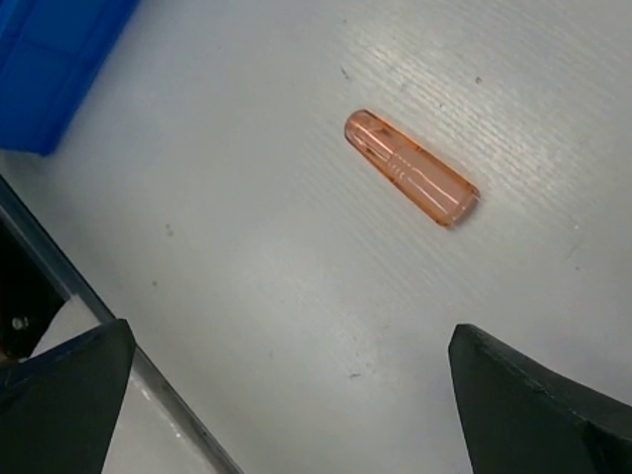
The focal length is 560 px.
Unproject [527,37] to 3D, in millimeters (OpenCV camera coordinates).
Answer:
(107, -101, 287)

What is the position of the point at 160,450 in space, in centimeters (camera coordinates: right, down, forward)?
(-11.1, 15.3, 39.0)

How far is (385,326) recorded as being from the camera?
0.320 meters

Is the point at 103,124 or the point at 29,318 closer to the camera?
the point at 103,124

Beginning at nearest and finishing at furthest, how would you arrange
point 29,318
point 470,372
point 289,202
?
point 470,372, point 289,202, point 29,318

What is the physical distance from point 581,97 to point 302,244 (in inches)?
6.70

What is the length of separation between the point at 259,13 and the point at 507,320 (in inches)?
9.38

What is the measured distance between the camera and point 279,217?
0.351 metres

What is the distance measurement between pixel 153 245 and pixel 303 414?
6.31 inches

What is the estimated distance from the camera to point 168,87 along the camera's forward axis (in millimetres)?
390

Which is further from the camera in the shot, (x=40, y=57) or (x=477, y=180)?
(x=40, y=57)

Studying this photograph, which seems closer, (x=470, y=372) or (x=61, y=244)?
(x=470, y=372)

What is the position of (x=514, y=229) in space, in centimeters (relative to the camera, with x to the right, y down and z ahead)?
(10.2, -0.4, 28.9)

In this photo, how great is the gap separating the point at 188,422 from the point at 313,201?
18.0cm

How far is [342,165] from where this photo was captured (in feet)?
1.091

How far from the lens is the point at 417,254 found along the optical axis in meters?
0.312

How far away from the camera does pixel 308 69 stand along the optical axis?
1.123 feet

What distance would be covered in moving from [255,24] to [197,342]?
0.696 feet

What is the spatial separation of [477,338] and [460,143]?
0.193 meters

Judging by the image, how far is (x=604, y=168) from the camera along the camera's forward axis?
27.1cm

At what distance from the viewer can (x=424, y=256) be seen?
1.018 ft

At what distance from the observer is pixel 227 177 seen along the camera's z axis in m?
0.369

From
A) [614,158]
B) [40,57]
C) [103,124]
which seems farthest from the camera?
[103,124]
